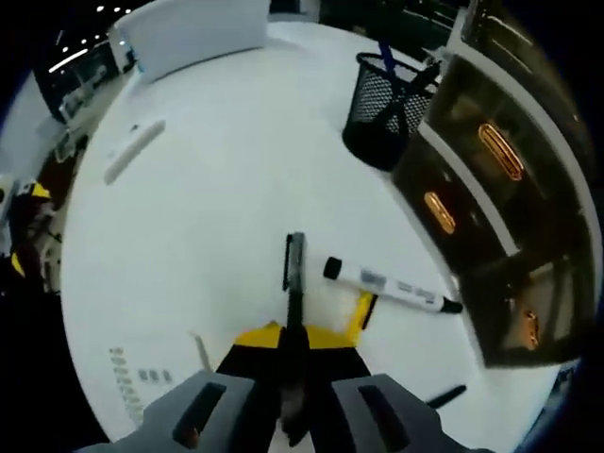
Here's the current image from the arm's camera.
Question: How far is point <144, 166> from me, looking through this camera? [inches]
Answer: ~6.9 inches

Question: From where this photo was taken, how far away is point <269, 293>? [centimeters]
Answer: ~13.0 centimeters

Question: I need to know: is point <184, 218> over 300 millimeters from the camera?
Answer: no

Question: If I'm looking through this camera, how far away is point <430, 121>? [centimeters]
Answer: ~9.7 centimeters

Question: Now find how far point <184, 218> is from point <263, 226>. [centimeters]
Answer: ~7.0 centimeters

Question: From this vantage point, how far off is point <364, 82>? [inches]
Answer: ~4.9 inches

